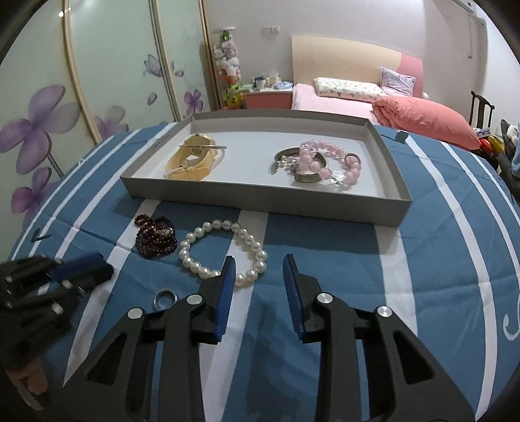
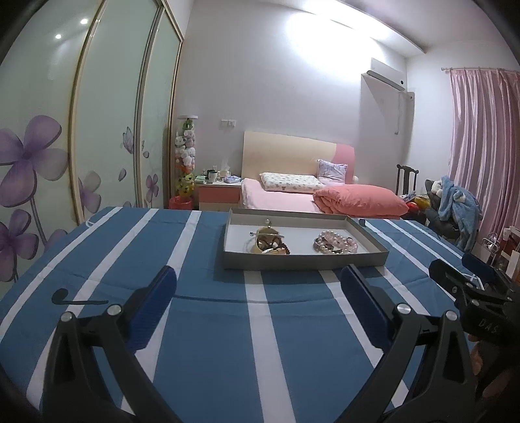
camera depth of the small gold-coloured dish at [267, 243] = 0.374 m.
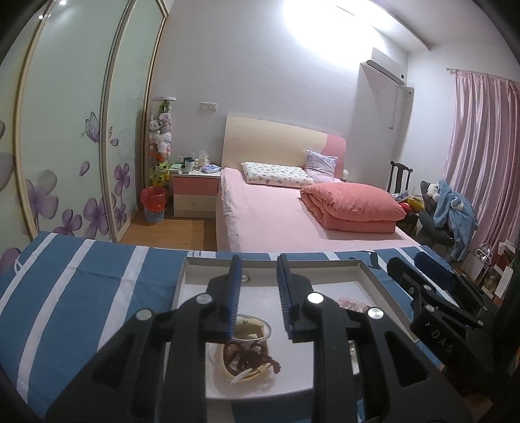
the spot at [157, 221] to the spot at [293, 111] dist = 1.853 m.
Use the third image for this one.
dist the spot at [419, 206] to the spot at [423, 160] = 0.837 m.
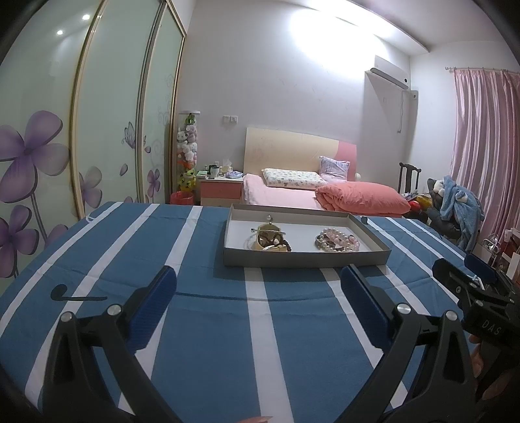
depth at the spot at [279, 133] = 2.219 m.
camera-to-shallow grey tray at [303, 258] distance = 0.318 m.
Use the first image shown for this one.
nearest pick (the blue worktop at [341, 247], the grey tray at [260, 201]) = The blue worktop.
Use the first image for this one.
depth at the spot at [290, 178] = 0.225 m.
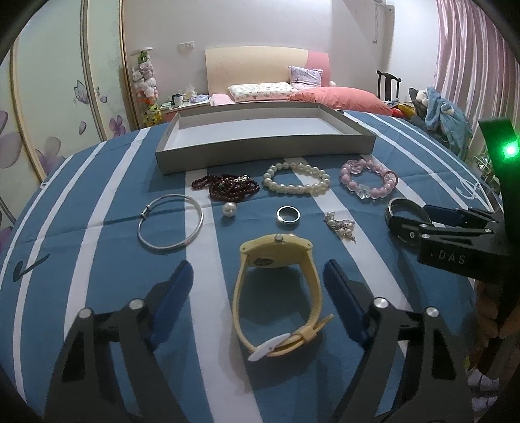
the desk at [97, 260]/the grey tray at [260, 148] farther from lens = The grey tray.
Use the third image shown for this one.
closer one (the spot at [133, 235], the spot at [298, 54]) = The spot at [133, 235].
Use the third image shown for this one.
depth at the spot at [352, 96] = 2.062 m.
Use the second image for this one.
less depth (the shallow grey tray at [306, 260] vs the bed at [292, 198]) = The shallow grey tray.
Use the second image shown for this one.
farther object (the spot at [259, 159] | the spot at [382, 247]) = The spot at [259, 159].
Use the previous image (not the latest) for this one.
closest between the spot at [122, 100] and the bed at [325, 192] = The spot at [122, 100].
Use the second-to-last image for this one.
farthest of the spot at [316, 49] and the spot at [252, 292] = The spot at [316, 49].
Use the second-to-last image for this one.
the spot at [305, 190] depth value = 2.012 m.
